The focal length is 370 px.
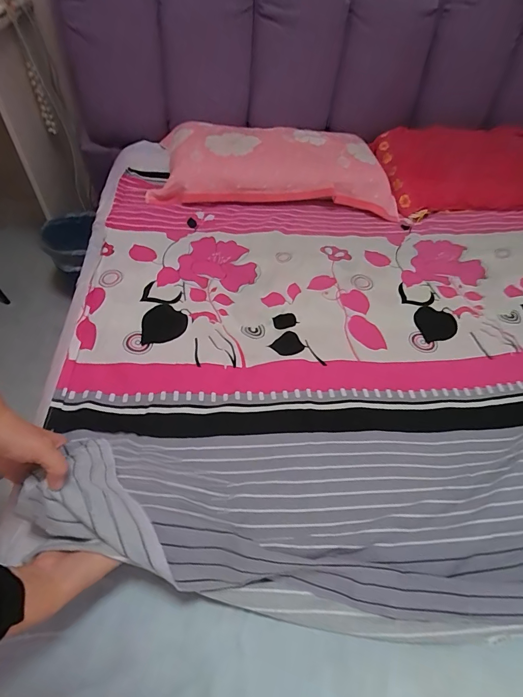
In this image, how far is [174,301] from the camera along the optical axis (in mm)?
816

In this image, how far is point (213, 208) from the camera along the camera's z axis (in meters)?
1.02

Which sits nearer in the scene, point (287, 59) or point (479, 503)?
point (479, 503)

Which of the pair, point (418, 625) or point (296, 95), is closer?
point (418, 625)

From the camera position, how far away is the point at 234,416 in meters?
0.66

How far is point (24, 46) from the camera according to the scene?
1084mm

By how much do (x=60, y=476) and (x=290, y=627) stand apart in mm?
337

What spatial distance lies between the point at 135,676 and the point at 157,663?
0.084 feet

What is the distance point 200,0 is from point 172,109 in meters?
0.29

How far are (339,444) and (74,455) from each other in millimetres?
405

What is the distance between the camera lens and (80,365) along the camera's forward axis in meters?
0.68

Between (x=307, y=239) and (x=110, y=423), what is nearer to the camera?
(x=110, y=423)

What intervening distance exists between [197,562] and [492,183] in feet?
4.03

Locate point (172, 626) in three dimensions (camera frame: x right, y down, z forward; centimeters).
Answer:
(-11.1, 34.6, 46.4)

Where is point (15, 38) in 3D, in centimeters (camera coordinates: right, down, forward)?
(-71.1, -89.5, 107.5)

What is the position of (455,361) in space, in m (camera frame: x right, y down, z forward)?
(0.402, 0.027, 0.769)

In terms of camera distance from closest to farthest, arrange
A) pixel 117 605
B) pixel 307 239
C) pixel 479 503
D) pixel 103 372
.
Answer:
1. pixel 117 605
2. pixel 479 503
3. pixel 103 372
4. pixel 307 239

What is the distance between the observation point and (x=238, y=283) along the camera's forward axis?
2.876 ft

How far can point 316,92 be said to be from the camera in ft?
3.40

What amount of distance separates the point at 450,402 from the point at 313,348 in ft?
0.92

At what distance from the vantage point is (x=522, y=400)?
0.71m

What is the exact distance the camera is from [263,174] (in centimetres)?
101.4

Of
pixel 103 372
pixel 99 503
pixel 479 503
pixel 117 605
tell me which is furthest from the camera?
pixel 103 372
